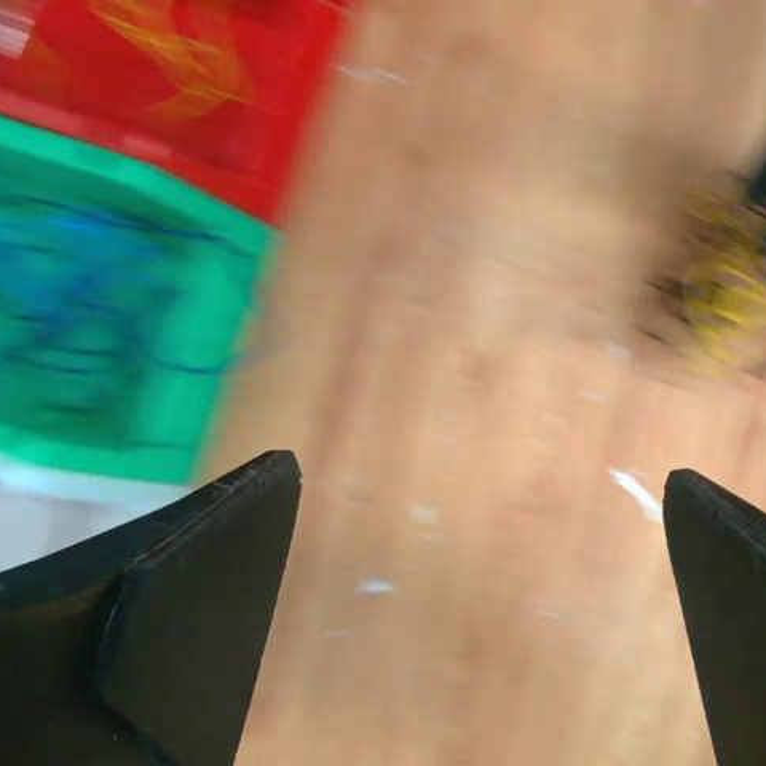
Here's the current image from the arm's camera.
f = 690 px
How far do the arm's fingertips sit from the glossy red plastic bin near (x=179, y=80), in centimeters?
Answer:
about 28.8 centimetres
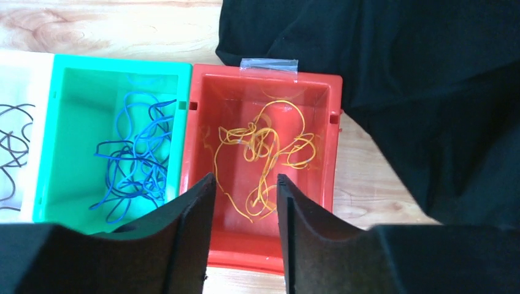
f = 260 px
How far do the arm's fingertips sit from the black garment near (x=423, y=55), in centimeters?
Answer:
about 16.3 centimetres
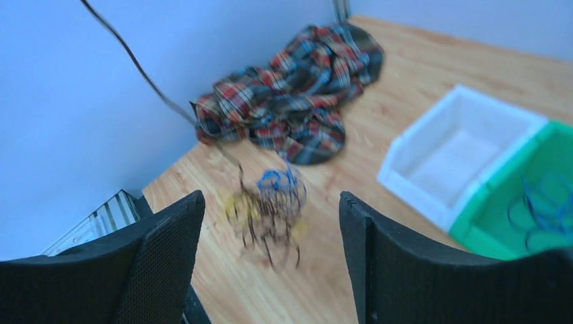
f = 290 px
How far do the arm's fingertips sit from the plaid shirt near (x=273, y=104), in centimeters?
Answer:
about 43.1 centimetres
